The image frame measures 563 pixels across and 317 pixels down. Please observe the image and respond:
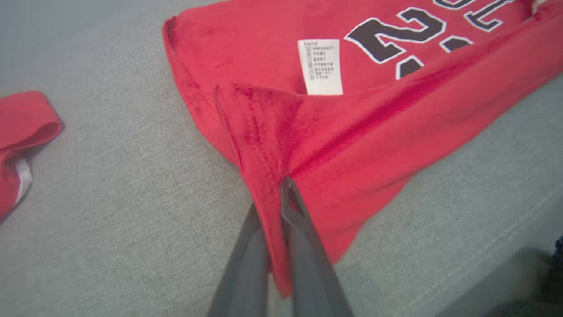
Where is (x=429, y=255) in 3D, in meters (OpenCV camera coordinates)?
(0.084, 0.050, 0.121)

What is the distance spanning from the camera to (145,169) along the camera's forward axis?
0.151 meters

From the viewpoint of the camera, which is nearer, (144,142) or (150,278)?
(150,278)

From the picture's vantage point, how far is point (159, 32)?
21.8 centimetres

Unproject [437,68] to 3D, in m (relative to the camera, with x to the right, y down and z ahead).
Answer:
(0.108, -0.069, 0.145)

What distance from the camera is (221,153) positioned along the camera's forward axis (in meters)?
0.140

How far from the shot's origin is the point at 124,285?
0.412ft

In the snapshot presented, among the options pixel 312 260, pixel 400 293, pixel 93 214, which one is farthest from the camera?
pixel 93 214

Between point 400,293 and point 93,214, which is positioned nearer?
point 400,293

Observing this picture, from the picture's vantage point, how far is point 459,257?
0.390ft

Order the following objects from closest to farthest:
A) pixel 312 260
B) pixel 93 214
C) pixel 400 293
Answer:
pixel 312 260, pixel 400 293, pixel 93 214

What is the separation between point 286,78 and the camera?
15.9 centimetres

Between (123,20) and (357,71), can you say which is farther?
(123,20)

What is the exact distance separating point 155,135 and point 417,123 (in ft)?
0.603

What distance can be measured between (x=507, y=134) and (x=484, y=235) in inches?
2.99

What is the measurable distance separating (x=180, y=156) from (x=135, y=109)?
0.215 feet

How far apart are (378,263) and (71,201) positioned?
210 millimetres

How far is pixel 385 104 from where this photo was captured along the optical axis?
0.455ft

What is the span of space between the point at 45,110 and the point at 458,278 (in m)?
0.333

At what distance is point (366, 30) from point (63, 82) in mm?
291

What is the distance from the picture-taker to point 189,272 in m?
0.126

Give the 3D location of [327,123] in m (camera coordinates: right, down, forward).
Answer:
(0.028, -0.027, 0.133)

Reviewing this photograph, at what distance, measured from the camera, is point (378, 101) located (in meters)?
0.138
